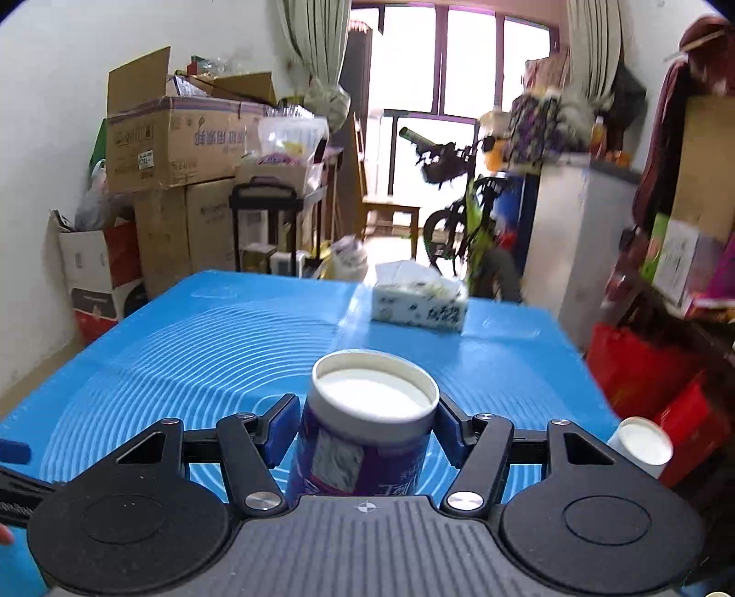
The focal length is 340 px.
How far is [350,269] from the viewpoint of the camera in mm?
1706

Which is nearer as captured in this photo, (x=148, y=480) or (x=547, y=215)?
(x=148, y=480)

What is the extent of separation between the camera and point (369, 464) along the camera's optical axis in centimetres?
13.2

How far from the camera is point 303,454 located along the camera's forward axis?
14.3 cm

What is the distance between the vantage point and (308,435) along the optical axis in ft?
0.461

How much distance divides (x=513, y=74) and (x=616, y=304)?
247.1 centimetres

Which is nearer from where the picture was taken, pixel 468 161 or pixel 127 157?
pixel 127 157

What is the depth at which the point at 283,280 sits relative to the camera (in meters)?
0.618

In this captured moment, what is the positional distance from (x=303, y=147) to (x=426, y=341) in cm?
64.0

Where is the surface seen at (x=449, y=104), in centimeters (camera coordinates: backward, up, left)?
(-252.1, 192.2, -71.3)

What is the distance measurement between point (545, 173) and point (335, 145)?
115.9 cm

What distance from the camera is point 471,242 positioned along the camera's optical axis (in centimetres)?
105.3

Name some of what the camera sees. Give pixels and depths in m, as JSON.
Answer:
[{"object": "cup", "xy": [368, 423], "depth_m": 0.126}, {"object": "tissue box", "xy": [418, 303], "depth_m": 0.467}]

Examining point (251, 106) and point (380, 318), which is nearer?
point (380, 318)

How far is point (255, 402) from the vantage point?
31.9 centimetres

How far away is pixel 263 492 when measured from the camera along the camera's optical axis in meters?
0.060

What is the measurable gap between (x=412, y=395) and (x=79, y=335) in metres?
1.473

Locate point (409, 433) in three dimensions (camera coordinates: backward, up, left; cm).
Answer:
(-12.6, -4.2, -1.6)
